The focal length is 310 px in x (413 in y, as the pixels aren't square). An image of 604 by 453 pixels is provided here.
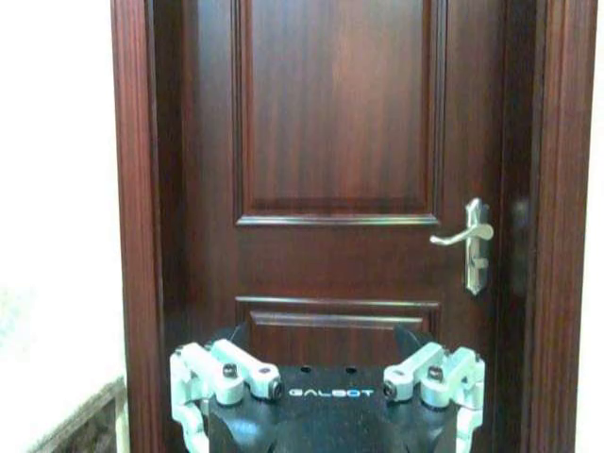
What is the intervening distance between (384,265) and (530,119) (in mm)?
327

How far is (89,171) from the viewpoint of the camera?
23.98 inches

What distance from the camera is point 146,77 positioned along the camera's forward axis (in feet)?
1.89

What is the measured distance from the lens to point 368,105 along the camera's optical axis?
638mm

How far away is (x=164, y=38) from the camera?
0.61 meters

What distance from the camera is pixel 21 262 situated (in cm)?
63.0

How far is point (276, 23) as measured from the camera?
0.65 m

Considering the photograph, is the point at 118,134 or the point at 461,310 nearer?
the point at 118,134

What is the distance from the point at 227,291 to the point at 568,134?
26.56 inches

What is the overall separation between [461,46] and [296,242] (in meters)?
0.45

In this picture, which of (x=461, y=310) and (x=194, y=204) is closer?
(x=461, y=310)

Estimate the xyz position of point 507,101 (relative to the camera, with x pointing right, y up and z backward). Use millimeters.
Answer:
(392, 189, -594)

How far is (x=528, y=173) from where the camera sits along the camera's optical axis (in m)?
0.54

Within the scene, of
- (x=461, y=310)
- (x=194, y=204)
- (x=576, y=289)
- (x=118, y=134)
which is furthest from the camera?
(x=194, y=204)

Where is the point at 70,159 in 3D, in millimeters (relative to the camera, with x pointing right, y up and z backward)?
(-482, 107, -613)

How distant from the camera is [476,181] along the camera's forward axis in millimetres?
619

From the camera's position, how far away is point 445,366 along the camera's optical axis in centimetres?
13.4

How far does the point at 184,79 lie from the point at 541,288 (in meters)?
0.77

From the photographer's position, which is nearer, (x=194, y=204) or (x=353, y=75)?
(x=353, y=75)

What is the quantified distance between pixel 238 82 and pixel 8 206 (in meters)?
0.52

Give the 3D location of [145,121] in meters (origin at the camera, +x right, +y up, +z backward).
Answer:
(-0.309, 0.155, -0.578)

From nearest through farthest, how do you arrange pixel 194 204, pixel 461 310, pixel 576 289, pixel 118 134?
1. pixel 576 289
2. pixel 118 134
3. pixel 461 310
4. pixel 194 204

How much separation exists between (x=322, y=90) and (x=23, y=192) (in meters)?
0.64
